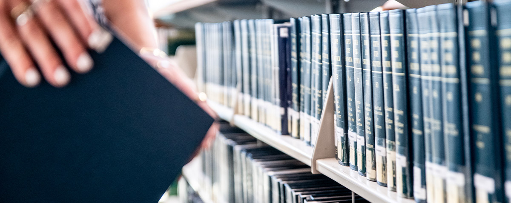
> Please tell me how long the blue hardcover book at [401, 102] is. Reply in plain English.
Roughly 26.1 cm.
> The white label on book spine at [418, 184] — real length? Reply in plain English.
Somewhere around 4.5 cm.
